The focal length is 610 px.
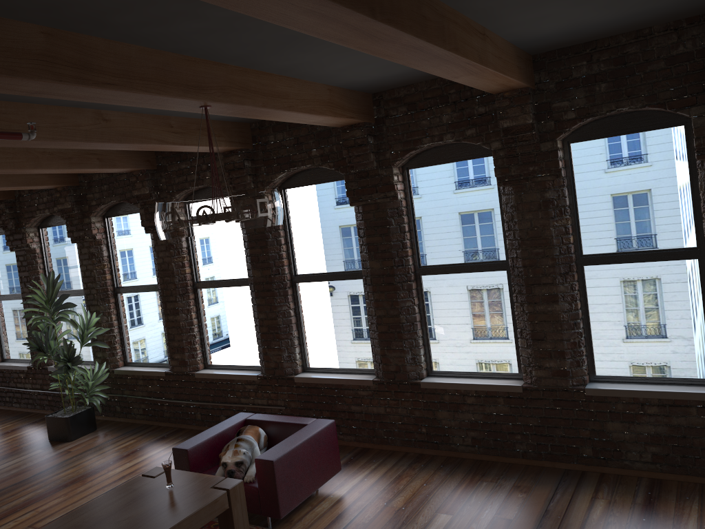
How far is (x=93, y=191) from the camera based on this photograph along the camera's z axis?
777 cm

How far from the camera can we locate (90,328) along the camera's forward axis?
7500 millimetres

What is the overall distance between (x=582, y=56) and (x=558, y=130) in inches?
22.8

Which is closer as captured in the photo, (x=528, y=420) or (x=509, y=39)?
(x=509, y=39)

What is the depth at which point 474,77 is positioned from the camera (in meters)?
4.07

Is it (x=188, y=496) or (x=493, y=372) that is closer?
(x=188, y=496)

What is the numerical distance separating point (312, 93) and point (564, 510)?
3630 millimetres

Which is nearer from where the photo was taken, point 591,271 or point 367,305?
point 591,271

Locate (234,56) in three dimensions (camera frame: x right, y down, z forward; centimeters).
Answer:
(-74, -112, 381)

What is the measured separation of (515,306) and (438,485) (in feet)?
5.35

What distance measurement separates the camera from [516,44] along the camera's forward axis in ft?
14.5

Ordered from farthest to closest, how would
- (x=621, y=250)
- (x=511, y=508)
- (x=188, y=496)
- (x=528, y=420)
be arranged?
(x=528, y=420)
(x=621, y=250)
(x=511, y=508)
(x=188, y=496)

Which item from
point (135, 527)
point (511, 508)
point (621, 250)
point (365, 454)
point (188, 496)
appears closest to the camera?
point (135, 527)

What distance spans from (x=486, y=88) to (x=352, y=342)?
2937 mm

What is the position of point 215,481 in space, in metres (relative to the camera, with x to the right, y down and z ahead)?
(-0.98, 1.75, 4.37)

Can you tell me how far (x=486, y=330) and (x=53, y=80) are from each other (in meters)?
4.02

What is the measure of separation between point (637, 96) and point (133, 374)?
6.51 metres

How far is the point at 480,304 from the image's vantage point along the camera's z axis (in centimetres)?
550

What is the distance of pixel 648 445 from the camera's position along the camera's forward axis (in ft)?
15.5

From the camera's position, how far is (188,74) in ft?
12.0

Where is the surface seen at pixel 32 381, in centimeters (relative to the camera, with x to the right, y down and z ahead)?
(-470, 214, 897)

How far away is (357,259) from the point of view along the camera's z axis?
20.1 feet

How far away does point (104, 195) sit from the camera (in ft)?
25.1
